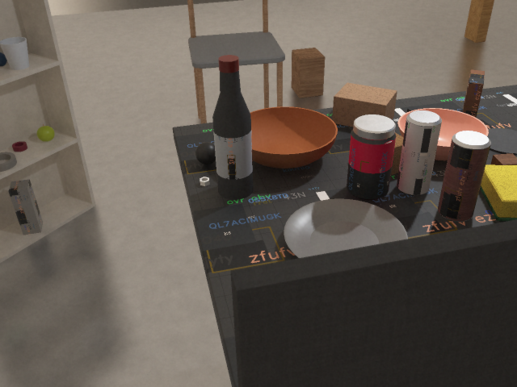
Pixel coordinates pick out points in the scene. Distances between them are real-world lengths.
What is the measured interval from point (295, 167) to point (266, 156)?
2.46 inches

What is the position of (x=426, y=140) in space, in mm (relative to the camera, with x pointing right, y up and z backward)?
(258, 81, -809)

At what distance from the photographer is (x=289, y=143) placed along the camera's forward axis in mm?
1024

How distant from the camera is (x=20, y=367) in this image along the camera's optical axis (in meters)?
1.566

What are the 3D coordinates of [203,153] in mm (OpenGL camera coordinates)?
(-98, 72, -945)

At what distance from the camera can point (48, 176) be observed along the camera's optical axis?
7.283ft

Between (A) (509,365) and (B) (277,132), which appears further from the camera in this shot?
(B) (277,132)

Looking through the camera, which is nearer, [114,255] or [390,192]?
[390,192]

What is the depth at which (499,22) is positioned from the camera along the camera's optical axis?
14.439ft

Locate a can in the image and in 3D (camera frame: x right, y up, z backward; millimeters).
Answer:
(463, 175), at (296, 26, -760)

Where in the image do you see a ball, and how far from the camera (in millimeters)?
[205, 153], 945 millimeters

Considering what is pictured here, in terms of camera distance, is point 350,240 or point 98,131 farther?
point 98,131

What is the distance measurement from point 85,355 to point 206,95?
1993mm

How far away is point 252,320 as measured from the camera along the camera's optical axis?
0.353 m

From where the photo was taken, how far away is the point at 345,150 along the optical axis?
3.301ft

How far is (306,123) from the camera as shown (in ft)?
3.396

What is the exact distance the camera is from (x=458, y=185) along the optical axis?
772 mm

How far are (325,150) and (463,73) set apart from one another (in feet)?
9.576

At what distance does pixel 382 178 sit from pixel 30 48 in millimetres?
1634
